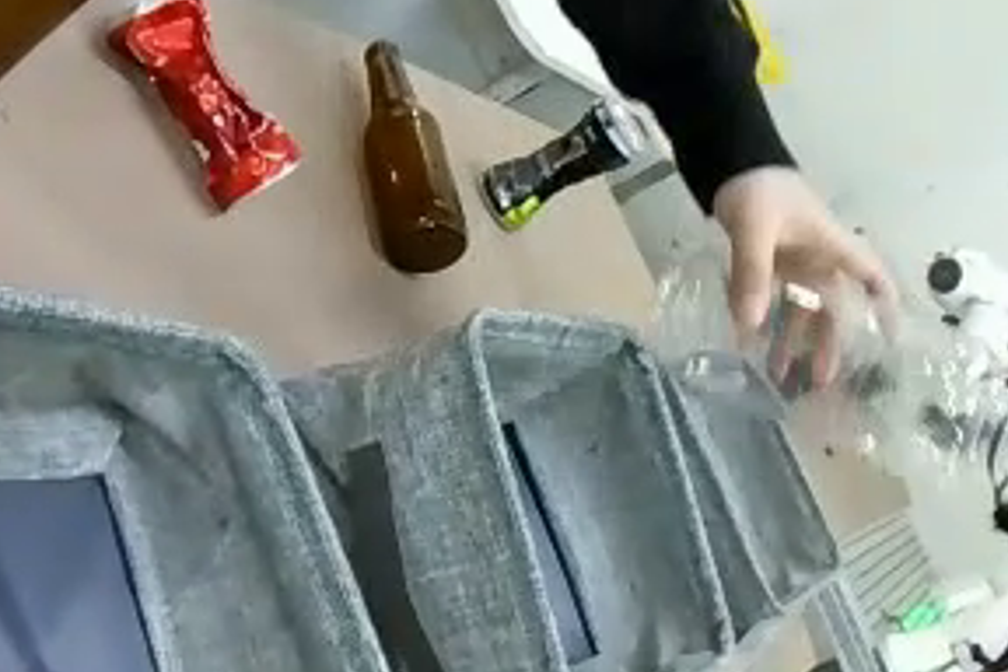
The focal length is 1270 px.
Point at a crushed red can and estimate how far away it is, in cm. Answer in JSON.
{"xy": [246, 148], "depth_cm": 65.6}
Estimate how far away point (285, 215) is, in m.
0.73
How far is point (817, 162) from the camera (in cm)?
352.3
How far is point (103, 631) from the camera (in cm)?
46.9
